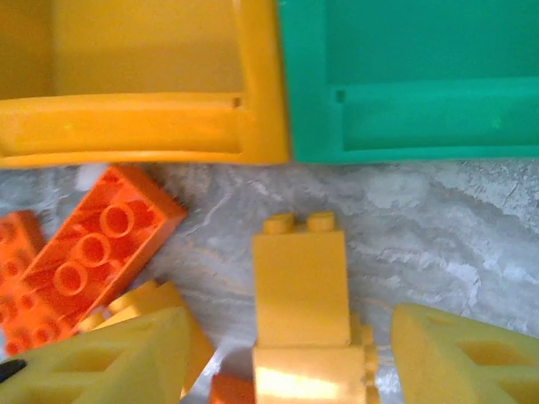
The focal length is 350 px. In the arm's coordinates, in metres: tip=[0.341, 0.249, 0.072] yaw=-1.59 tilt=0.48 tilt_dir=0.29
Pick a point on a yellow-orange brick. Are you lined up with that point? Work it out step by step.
Yellow-orange brick: pixel (300, 288)
Where the gripper would land: (301, 295)
Error right in the image ~ 0.000 m
Error up in the image ~ 0.002 m
Image right, in the arm's axes = (cos(yaw), sin(yaw)) = (cos(-1.59), sin(-1.59)) = (-0.019, -1.000)
Image up, in the arm's axes = (-sin(yaw), cos(yaw)) = (1.000, -0.019)
Move = error right * image right + error up * image up = 0.000 * (-0.019, -1.000) + 0.002 * (1.000, -0.019) = (0.002, 0.000) m
New position = tip + move = (0.341, 0.249) + (0.002, 0.000) = (0.343, 0.249) m
Distance to move = sqrt(0.002**2 + 0.000**2) = 0.002 m
Lined up (within 0.02 m)? 0.002 < 0.02, so yes
